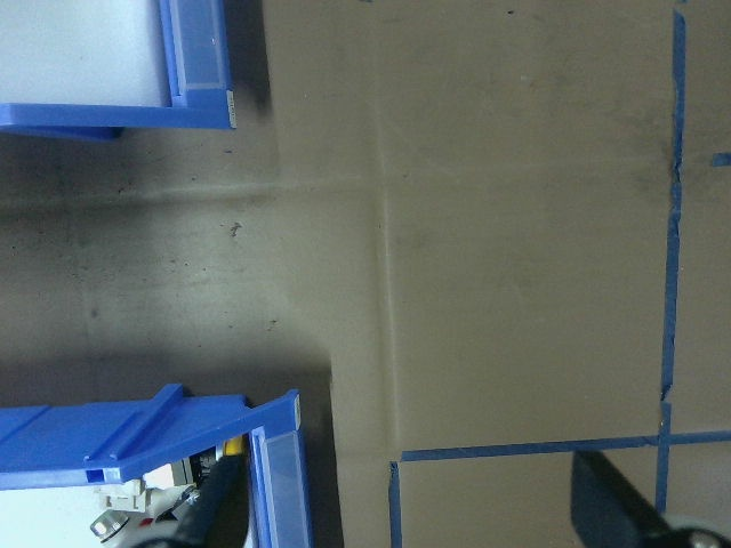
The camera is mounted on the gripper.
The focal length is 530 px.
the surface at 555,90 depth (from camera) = 0.408 m
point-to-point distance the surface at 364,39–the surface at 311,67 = 0.046 m
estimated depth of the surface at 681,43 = 0.402 m
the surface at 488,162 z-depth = 0.418 m
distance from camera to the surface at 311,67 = 0.405 m
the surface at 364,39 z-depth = 0.401 m
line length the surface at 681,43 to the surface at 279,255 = 0.352 m
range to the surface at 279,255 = 0.432 m
